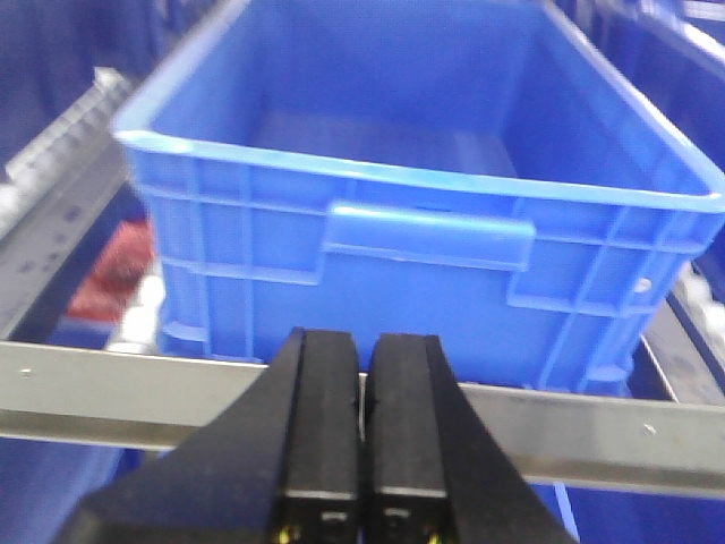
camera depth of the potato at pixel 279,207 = Not in the image
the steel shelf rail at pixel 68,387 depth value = 36.3 centimeters
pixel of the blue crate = 419,204
